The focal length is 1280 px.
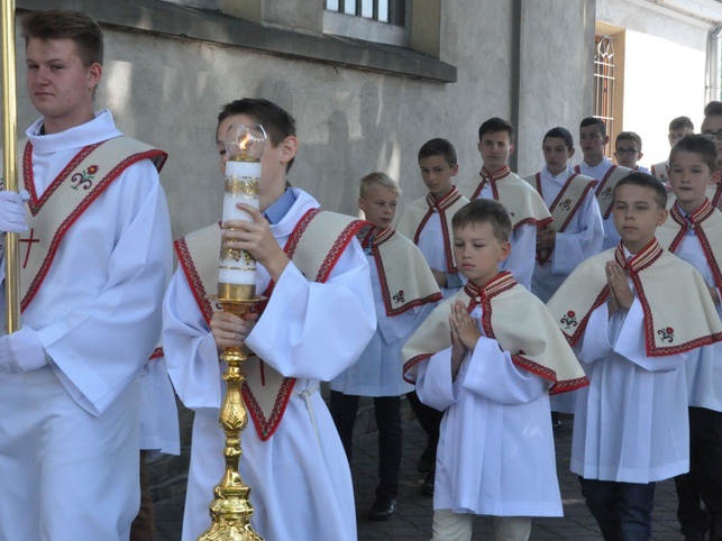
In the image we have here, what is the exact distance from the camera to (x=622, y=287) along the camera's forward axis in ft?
17.8

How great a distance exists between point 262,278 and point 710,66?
20.0m

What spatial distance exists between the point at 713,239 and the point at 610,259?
2.85 feet

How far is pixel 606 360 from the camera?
219 inches

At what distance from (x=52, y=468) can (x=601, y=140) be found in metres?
6.90

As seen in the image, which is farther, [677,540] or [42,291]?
[677,540]

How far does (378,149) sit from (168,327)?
5.24 metres

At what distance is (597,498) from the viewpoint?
18.0ft

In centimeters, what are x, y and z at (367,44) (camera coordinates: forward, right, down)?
(895, 5, -158)

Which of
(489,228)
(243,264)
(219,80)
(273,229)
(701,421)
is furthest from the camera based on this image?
(219,80)

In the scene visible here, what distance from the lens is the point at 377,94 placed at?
8.85 meters

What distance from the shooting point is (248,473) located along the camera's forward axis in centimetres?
378

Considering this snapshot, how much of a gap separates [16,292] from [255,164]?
1.09 metres

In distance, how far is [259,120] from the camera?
3.88 m

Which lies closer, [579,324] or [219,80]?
[579,324]

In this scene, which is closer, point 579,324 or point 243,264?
point 243,264

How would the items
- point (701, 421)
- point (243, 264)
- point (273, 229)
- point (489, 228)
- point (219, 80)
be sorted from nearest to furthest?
1. point (243, 264)
2. point (273, 229)
3. point (489, 228)
4. point (701, 421)
5. point (219, 80)

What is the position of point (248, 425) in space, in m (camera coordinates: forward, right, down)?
(3.76, -0.33, 0.46)

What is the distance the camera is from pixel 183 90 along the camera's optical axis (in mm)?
6939

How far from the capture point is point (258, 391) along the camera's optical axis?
3.79 meters

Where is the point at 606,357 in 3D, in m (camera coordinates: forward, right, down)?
(5.55, 1.06, 0.38)

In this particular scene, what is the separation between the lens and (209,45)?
23.3 ft

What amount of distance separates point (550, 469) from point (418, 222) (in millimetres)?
2938
